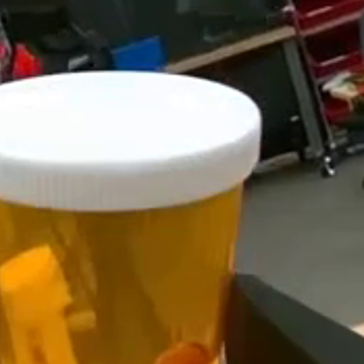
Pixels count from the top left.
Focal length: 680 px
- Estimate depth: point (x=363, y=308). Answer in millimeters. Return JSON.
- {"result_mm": 2785}
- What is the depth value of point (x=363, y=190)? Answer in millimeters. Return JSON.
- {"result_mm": 4165}
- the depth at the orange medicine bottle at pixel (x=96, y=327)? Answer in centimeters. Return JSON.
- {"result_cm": 9.0}
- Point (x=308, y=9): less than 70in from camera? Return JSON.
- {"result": false}
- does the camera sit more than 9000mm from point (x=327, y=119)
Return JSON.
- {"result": false}
